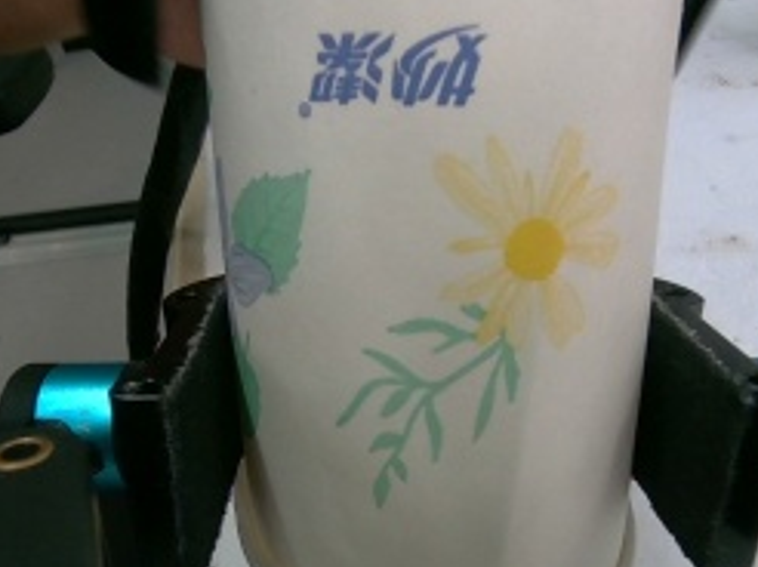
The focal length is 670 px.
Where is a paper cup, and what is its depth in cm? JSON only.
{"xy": [442, 121], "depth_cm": 6.8}
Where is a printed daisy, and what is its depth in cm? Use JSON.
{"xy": [546, 232], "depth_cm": 7.3}
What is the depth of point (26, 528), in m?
0.060
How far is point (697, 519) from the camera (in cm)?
8.5
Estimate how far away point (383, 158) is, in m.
0.070
